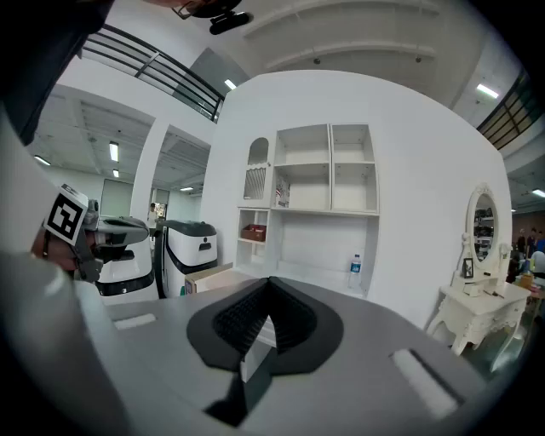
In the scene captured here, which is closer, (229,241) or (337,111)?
(337,111)

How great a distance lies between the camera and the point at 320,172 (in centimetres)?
91.9

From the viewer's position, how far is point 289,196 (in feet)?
3.60

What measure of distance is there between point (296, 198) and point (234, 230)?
31.51 inches

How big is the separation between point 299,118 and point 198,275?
5.720 feet

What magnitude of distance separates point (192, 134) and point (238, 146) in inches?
33.26

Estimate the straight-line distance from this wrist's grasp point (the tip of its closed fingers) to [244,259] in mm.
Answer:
1076

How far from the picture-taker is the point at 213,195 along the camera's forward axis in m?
1.71

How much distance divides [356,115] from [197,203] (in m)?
5.61

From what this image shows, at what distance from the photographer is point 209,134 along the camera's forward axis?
6.057 feet

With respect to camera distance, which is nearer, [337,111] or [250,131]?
[337,111]

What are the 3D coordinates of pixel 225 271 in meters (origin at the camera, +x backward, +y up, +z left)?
(-0.841, -0.395, 0.327)

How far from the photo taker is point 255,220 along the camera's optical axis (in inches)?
47.73

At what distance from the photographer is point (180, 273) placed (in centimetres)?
97.4

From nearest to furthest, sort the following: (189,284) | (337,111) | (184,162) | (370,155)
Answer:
1. (370,155)
2. (189,284)
3. (337,111)
4. (184,162)

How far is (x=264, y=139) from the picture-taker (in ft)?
3.15

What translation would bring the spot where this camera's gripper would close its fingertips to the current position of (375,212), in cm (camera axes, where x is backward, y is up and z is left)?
(-51.3, 7.0, -60.4)

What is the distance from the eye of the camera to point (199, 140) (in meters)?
1.75

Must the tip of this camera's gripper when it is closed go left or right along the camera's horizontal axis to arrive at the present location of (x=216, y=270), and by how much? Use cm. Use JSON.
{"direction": "left", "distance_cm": 46.8}

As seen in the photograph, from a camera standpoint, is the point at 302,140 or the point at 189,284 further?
the point at 302,140

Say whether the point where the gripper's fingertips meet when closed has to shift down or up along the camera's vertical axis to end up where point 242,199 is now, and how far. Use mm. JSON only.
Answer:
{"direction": "up", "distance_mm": 177}

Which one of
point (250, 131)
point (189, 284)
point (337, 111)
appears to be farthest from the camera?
point (250, 131)

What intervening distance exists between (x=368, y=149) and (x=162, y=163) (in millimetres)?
4322

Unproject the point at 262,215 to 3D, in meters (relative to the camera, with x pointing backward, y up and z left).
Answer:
(-1.185, -0.004, 0.082)

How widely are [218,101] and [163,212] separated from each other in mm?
5960

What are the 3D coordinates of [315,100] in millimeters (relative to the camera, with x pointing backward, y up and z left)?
(-1065, 1222, -469)

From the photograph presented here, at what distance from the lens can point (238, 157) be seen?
1526 millimetres
